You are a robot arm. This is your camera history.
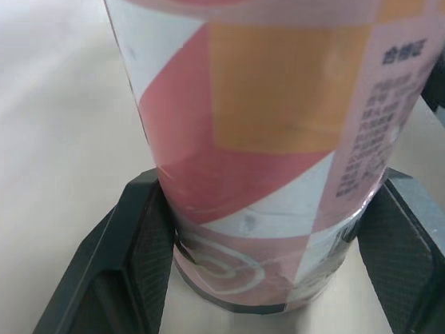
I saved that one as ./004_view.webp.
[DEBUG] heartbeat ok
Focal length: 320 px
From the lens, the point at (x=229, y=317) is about 9.1 centimetres away.
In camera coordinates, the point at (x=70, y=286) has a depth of 5.8 centimetres.
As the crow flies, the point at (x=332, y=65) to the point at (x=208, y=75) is 1.9 centimetres.
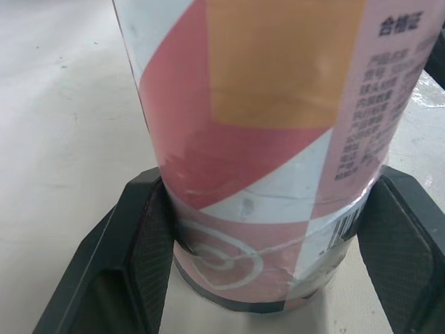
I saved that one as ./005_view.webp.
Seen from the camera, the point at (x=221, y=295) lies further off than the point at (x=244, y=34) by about 4.5 centimetres.
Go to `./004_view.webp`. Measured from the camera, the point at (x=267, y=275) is 7.6 centimetres away.
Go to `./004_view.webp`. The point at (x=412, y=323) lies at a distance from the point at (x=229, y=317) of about 4.8 centimetres.
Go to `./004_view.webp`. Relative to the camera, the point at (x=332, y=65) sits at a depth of 4.6 centimetres.
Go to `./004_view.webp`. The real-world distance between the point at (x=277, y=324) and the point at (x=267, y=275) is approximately 2.4 centimetres.
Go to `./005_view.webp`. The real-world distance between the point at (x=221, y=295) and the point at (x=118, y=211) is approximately 4.3 centimetres.
